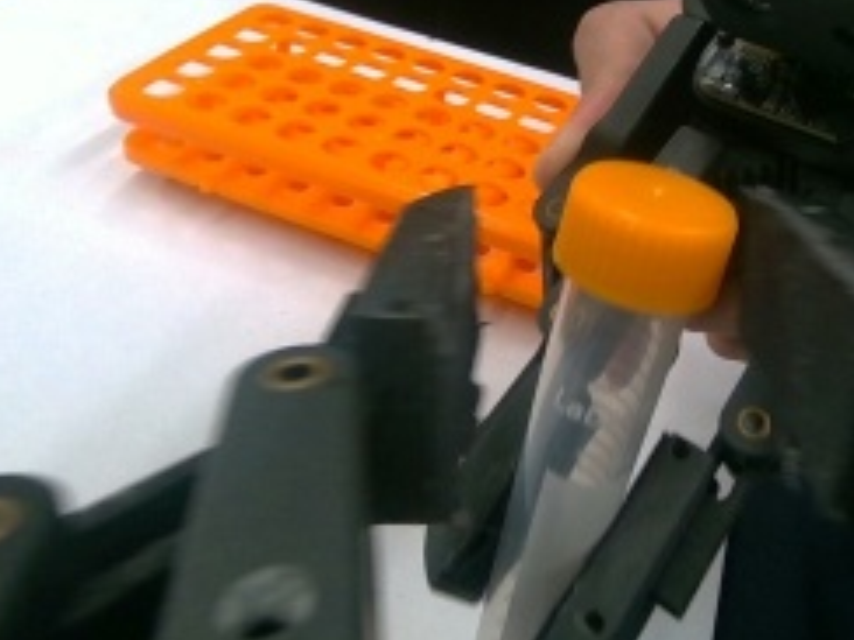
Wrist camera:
Question: Direction check: does moving the orange cap @ 645,236 to the orange rack @ 320,110 mean going left or right in the image?
Answer: left

Question: Hey, in this wrist-cam shot, is the orange cap @ 645,236 down or up from the orange rack @ 320,110?
Answer: down

Question: Would the orange cap @ 645,236 turn out too wide for fingers spreading to 0.01 metres?
Answer: Yep.

Question: To reach the orange rack @ 320,110, which is stationary, would the orange cap @ 645,236 move closer to the camera or farther from the camera?
Answer: farther

